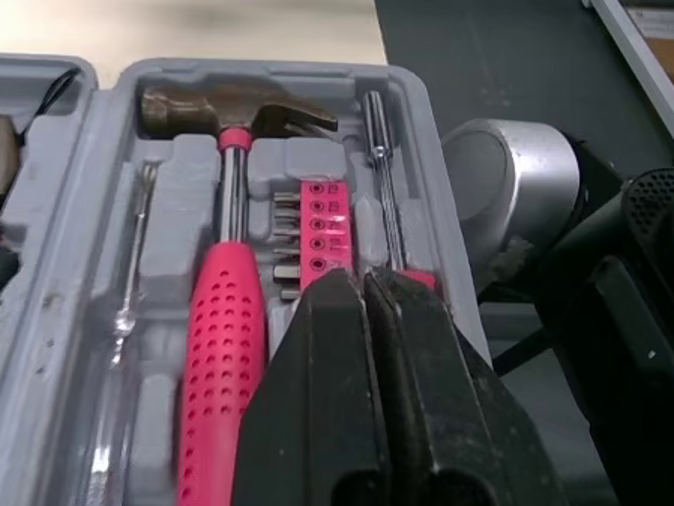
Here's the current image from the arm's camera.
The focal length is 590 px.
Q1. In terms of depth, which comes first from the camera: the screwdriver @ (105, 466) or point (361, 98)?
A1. Of the screwdriver @ (105, 466) and point (361, 98), nearest the camera position is the screwdriver @ (105, 466).

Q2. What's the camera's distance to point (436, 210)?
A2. Point (436, 210) has a depth from the camera of 0.190 metres.

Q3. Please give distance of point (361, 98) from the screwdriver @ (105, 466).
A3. The distance of point (361, 98) from the screwdriver @ (105, 466) is about 0.161 metres.

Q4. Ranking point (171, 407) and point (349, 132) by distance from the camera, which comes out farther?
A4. Comparing point (349, 132) and point (171, 407), the more distant object is point (349, 132).

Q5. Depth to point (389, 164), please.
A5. Point (389, 164) is at a depth of 0.214 metres.

